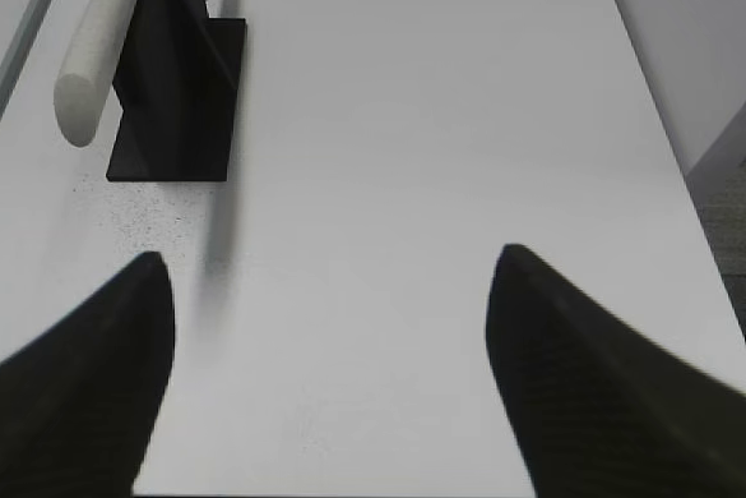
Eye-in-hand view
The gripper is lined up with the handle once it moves 10.4 centimeters left and 0.3 centimeters up.
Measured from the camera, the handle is 27.9 centimeters away.
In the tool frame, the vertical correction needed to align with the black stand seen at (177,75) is 4.1 centimeters down.
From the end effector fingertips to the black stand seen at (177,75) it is 31.7 centimeters.
